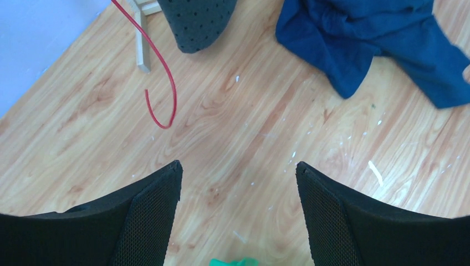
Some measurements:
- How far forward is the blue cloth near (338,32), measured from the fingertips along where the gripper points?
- Approximately 266 mm
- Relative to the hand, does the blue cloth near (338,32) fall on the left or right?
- Right
